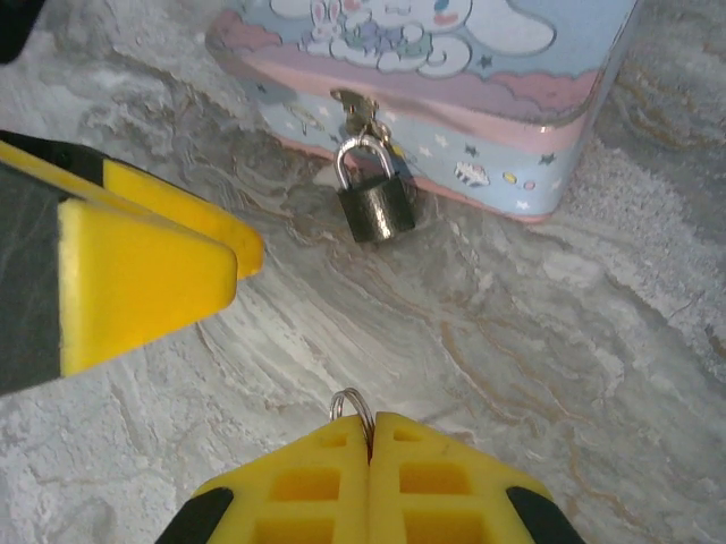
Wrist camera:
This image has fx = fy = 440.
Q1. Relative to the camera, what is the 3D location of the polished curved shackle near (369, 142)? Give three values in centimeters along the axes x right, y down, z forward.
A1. (0.2, -5.8, 19.9)

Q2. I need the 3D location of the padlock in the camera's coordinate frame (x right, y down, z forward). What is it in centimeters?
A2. (0.6, -3.0, 20.9)

